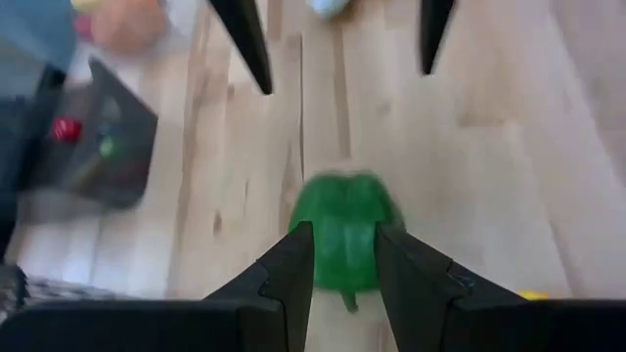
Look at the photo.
- Find which of the spot at pixel x=46, y=139 and the spot at pixel x=157, y=289 lies farther from the camera. Answer in a sentence.
- Between the spot at pixel x=46, y=139 and the spot at pixel x=157, y=289, the more distant from the lens is the spot at pixel x=46, y=139.
- Depth to the spot at pixel x=324, y=31, please. Answer in a sentence.
- The photo places the spot at pixel x=324, y=31 at a depth of 334 mm.
- Estimate, in the real 3D scene, the distance from the spot at pixel x=324, y=31 to the spot at pixel x=335, y=162. Answer in a sentence.
- Measured point to point, the spot at pixel x=324, y=31 and the spot at pixel x=335, y=162 are 154 mm apart.
- Which one is deeper in the image, the spot at pixel x=101, y=190 or the spot at pixel x=599, y=255? Answer in a sentence.
- Comparing how far the spot at pixel x=599, y=255 and the spot at pixel x=101, y=190 are from the camera, the farther is the spot at pixel x=101, y=190.
- Work out how far the spot at pixel x=335, y=162 is from the camera's viewpoint. Answer in a sentence.
- The distance from the camera to the spot at pixel x=335, y=162 is 275 mm.
- From the camera, how far is the spot at pixel x=333, y=282? Answer in a sentence.
- From the lens, the spot at pixel x=333, y=282 is about 174 mm away.
- How far from the spot at pixel x=599, y=255 is the spot at pixel x=157, y=289? Answer in a sentence.
- The spot at pixel x=599, y=255 lies at a distance from the spot at pixel x=157, y=289 of about 335 mm.
